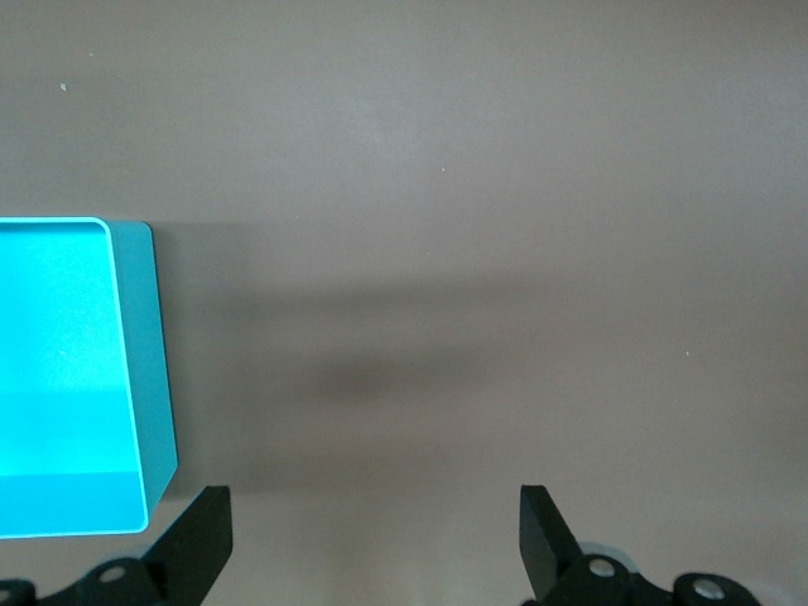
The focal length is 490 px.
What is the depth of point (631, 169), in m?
0.541
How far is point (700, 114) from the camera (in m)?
0.531
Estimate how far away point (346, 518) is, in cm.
62.9
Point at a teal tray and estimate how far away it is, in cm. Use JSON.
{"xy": [89, 448], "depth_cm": 59.0}
